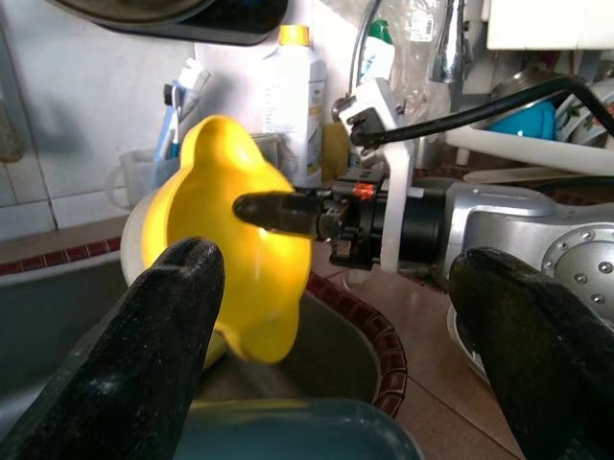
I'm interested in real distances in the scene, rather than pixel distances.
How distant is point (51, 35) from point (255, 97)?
0.816 feet

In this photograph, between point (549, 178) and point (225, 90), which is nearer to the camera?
point (225, 90)

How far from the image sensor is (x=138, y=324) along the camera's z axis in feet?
0.21

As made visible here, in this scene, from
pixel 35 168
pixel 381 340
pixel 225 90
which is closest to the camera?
pixel 381 340

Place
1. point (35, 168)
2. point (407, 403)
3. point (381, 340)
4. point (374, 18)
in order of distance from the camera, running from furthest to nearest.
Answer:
point (374, 18) → point (35, 168) → point (381, 340) → point (407, 403)

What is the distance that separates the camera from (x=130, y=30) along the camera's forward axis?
1.368 ft

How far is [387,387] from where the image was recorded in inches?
9.82

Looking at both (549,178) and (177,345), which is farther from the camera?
(549,178)

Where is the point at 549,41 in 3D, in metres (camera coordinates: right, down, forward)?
(0.373, -0.295, 0.605)

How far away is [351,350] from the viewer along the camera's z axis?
12.75 inches

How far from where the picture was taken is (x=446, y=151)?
787 mm

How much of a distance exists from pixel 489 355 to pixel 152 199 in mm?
192

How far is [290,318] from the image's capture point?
0.24m

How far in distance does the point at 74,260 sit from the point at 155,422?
0.39m

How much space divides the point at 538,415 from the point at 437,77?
0.52 metres

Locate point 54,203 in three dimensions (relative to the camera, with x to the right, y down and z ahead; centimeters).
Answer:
(-29.4, -2.9, 43.7)

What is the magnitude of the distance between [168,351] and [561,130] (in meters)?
0.82

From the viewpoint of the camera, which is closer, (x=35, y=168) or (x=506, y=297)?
(x=506, y=297)

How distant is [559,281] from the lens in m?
0.20

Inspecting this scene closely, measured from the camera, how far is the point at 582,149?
585mm

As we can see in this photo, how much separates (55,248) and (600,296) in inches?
18.35

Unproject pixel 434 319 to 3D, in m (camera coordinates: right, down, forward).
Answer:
(0.096, 0.072, 0.305)

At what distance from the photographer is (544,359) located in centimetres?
6.7
